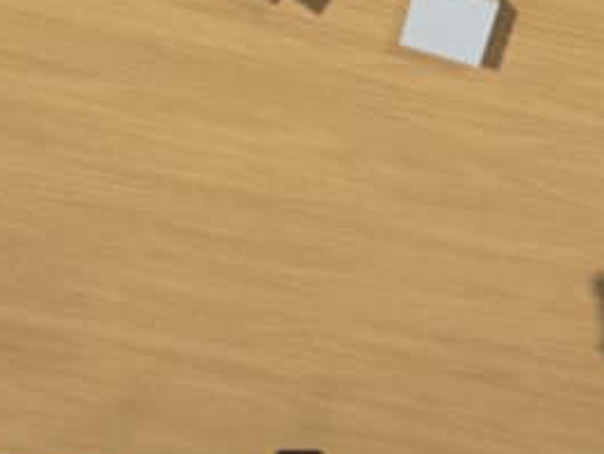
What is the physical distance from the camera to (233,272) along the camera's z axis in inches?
14.95

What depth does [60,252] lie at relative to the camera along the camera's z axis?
15.43 inches

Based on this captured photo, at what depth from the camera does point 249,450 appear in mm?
445

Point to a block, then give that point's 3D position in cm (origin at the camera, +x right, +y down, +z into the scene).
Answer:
[450, 17], at (5.2, -7.5, 27.2)

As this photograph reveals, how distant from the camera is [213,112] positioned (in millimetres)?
336

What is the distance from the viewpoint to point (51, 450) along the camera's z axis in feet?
1.546
